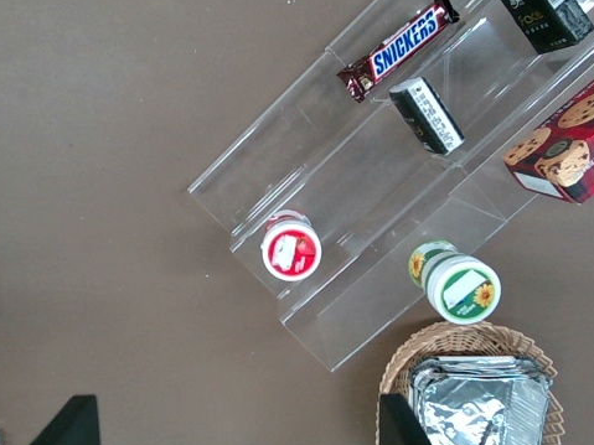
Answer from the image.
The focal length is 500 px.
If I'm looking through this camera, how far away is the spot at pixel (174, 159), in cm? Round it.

58 centimeters

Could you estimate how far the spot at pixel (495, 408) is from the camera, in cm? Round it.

59 centimeters

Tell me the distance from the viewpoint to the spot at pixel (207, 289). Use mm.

618 millimeters

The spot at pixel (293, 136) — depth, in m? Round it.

0.58 meters

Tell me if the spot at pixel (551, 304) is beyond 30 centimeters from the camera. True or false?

true

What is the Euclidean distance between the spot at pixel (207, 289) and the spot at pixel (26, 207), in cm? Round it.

24 centimeters

